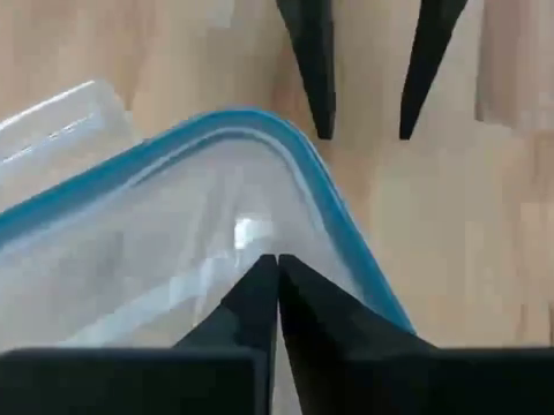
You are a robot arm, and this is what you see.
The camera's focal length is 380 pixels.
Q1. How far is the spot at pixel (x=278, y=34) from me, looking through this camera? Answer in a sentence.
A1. The spot at pixel (x=278, y=34) appears at a camera distance of 19.5 centimeters.

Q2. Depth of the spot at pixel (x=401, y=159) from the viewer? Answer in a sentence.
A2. The picture puts the spot at pixel (x=401, y=159) at a depth of 18.4 centimeters.

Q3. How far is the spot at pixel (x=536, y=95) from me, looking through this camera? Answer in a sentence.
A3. From the viewpoint of this photo, the spot at pixel (x=536, y=95) is 18.7 centimeters away.

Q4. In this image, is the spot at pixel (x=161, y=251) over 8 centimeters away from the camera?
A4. yes

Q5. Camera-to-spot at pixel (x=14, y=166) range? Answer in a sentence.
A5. Along the camera's viewing axis, the spot at pixel (x=14, y=166) is 18.6 centimeters out.

